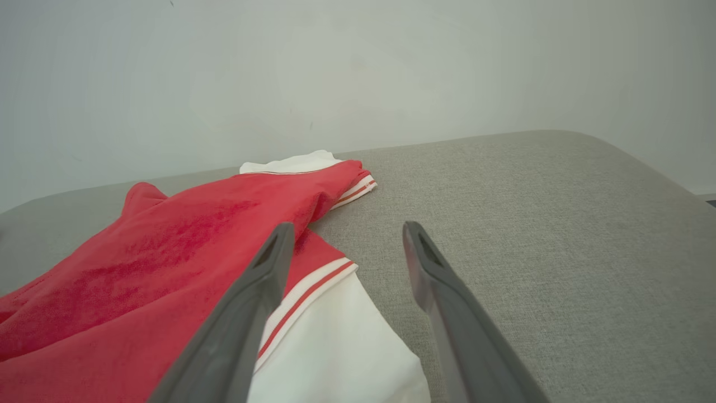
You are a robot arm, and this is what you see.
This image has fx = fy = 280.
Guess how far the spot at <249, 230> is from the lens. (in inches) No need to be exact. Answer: About 10 in from the camera.
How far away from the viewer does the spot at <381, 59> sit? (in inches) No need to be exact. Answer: The spot at <381, 59> sits about 18 in away.
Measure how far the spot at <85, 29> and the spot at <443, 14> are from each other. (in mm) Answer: Approximately 606 mm.
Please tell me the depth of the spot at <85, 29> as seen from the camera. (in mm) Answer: Estimated at 438 mm.
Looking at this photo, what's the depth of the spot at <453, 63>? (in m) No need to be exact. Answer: Depth: 0.47 m.
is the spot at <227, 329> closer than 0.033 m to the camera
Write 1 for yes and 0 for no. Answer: 0
